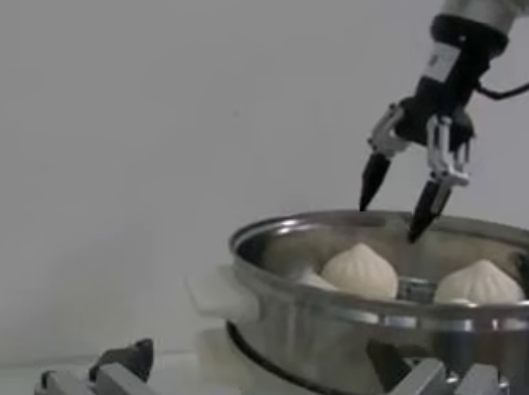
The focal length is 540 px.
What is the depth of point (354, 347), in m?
0.339
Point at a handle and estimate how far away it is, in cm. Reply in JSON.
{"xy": [220, 298], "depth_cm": 40.0}
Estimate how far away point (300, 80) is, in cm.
69.2
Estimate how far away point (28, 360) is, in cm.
71.0
